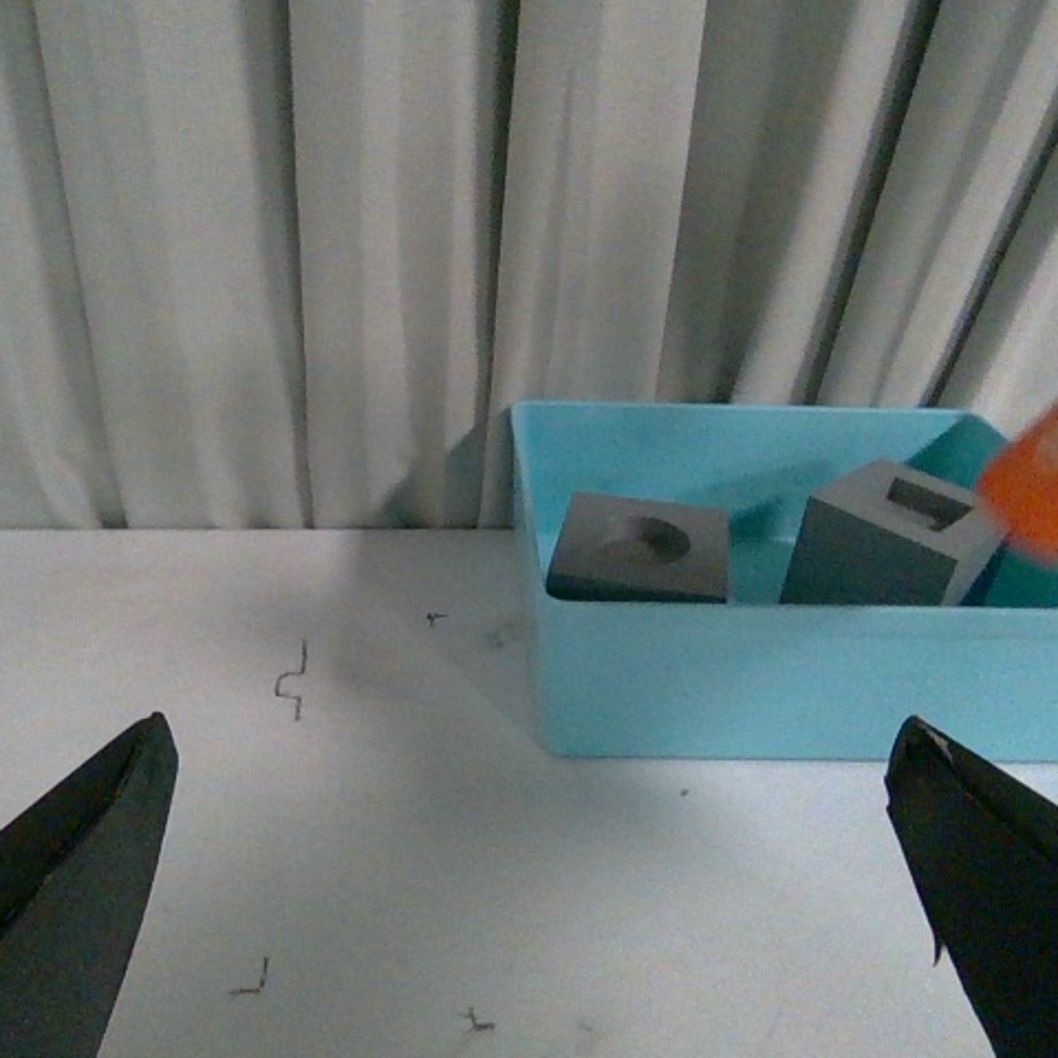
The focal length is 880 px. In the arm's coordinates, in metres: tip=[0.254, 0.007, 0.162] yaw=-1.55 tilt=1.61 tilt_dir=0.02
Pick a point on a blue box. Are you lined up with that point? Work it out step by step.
Blue box: pixel (726, 699)
Spot straight below the gripper: below the picture
Offset right in the picture ≈ 0.140 m
Offset up in the picture ≈ 0.262 m
Picture right, in the arm's axes = (cos(yaw), sin(yaw)) = (cos(-1.55), sin(-1.55)) = (0.021, -1.000)
Picture up, in the arm's axes = (-sin(yaw), cos(yaw)) = (1.000, 0.021)
Move = offset right × picture right + offset up × picture up = 0.140 × (0.021, -1.000) + 0.262 × (1.000, 0.021) = (0.265, -0.134) m
Goal = tip + move = (0.254, 0.007) + (0.265, -0.134) = (0.519, -0.127) m
Distance to move = √(0.265² + (-0.134)²) = 0.297 m
Lined up (within 0.02 m)? 0.297 ≥ 0.02, so no
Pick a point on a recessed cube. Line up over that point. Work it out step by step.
Recessed cube: pixel (627, 549)
Spot straight below the gripper: below the picture
Offset right in the picture ≈ 0.102 m
Offset up in the picture ≈ 0.342 m
Picture right, in the arm's axes = (cos(yaw), sin(yaw)) = (cos(-1.55), sin(-1.55)) = (0.021, -1.000)
Picture up, in the arm's axes = (-sin(yaw), cos(yaw)) = (1.000, 0.021)
Move = offset right × picture right + offset up × picture up = 0.102 × (0.021, -1.000) + 0.342 × (1.000, 0.021) = (0.344, -0.095) m
Goal = tip + move = (0.254, 0.007) + (0.344, -0.095) = (0.598, -0.088) m
Distance to move = √(0.344² + (-0.095)²) = 0.357 m
Lined up before moving (within 0.02 m)? 0.357 ≥ 0.02, so no
